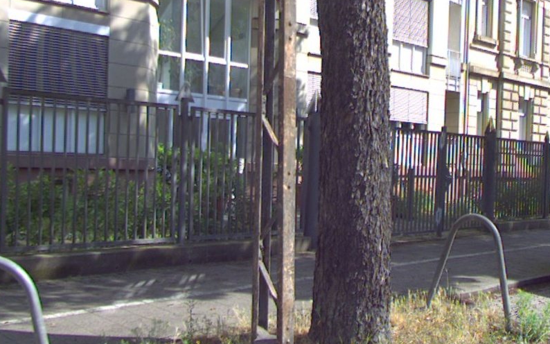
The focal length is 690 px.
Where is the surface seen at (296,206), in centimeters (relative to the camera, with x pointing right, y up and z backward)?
(13, -20, -420)

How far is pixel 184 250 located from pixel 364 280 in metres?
2.33

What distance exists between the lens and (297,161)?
4216mm

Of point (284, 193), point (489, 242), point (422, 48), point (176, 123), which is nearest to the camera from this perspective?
point (284, 193)

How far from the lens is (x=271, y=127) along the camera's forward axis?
426 cm

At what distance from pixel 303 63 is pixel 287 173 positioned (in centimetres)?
63

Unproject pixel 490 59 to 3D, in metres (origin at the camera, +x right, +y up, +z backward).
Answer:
(8.03, 4.05, -25.56)

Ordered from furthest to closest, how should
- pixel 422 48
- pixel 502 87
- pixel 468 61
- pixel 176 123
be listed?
pixel 502 87 → pixel 468 61 → pixel 422 48 → pixel 176 123

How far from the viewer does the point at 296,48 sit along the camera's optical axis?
416cm

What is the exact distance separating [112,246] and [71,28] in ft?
23.5

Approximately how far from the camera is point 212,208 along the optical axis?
13.4m

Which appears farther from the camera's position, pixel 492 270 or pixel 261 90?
pixel 492 270

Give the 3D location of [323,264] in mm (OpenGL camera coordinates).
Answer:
(351, -637, -4925)

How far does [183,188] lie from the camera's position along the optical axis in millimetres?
8928

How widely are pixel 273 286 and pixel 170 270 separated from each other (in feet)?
4.81

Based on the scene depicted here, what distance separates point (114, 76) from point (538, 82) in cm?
1936

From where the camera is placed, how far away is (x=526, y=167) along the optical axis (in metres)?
15.5

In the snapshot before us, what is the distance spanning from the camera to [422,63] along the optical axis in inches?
900

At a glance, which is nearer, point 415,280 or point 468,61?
point 415,280

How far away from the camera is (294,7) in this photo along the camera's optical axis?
4.12 m

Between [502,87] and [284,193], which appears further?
[502,87]

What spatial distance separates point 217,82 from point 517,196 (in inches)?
359

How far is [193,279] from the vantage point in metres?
7.71
